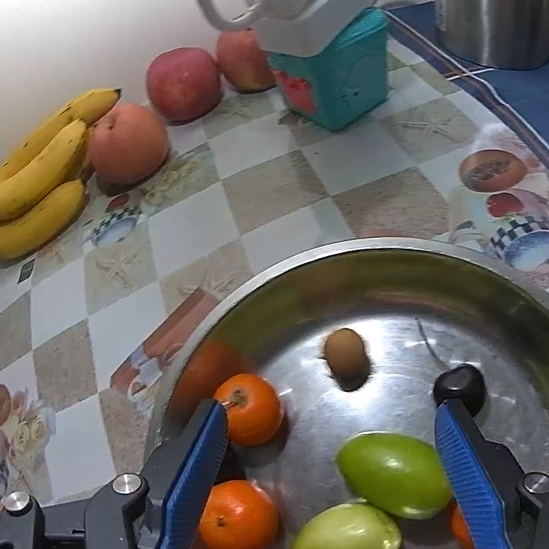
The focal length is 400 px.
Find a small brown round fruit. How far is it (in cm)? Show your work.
Location: (346, 354)
Opposite edges: (334, 330), (360, 385)
Span in pixels = √((360 − 334)² + (385 − 330)²) = 61 px
Actual span ≈ 3.3 cm
Distance from the camera = focal length × actual span / span in pixels = 400 × 3.3 / 61 = 21.6 cm
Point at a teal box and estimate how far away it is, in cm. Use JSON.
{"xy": [338, 84], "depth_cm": 25.2}
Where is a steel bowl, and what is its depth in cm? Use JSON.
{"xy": [428, 305], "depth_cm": 21.2}
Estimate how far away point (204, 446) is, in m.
0.090
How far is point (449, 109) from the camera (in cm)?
28.5
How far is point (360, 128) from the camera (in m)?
0.290
